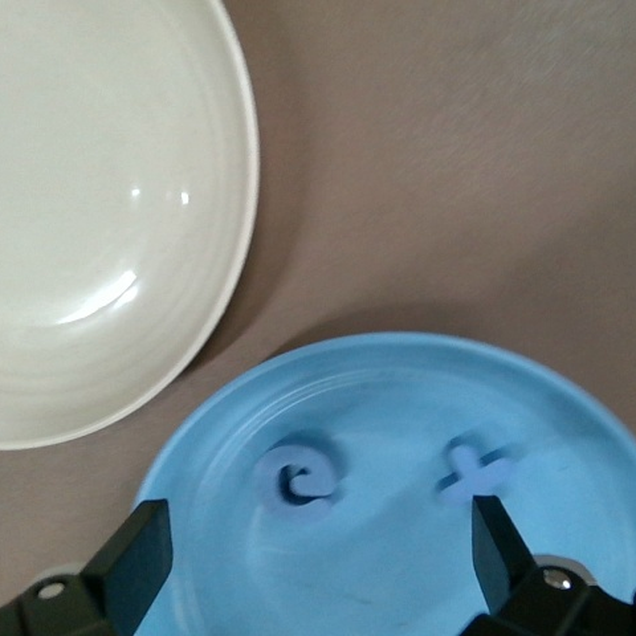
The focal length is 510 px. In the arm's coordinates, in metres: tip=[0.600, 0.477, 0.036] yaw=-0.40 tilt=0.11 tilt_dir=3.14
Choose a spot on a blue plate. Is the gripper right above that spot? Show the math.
Blue plate: pixel (383, 403)
Going straight down, the gripper lands at: (332, 468)
Offset right in the image: about 0.019 m
Offset up in the image: about 0.024 m
Image right, in the arm's axes = (cos(yaw), sin(yaw)) = (cos(-0.40), sin(-0.40)) = (0.921, -0.389)
Image up, in the arm's axes = (-sin(yaw), cos(yaw)) = (0.389, 0.921)
Move = offset right * image right + offset up * image up = 0.019 * (0.921, -0.389) + 0.024 * (0.389, 0.921) = (0.027, 0.015) m
New position = tip + move = (0.600, 0.477) + (0.027, 0.015) = (0.627, 0.492) m
Length of the move = sqrt(0.027^2 + 0.015^2) = 0.031 m
Lined up (within 0.02 m)? 0.031 >= 0.02, so no
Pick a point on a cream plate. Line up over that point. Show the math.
Cream plate: pixel (94, 138)
Going straight down, the gripper lands at: (332, 468)
Offset right in the image: about -0.088 m
Offset up in the image: about 0.123 m
Image right, in the arm's axes = (cos(yaw), sin(yaw)) = (cos(-0.40), sin(-0.40)) = (0.921, -0.389)
Image up, in the arm's axes = (-sin(yaw), cos(yaw)) = (0.389, 0.921)
Move = offset right * image right + offset up * image up = -0.088 * (0.921, -0.389) + 0.123 * (0.389, 0.921) = (-0.033, 0.148) m
New position = tip + move = (0.600, 0.477) + (-0.033, 0.148) = (0.567, 0.625) m
Length of the move = sqrt((-0.033)^2 + 0.148^2) = 0.152 m
Already lined up (within 0.02 m)? 0.152 >= 0.02, so no
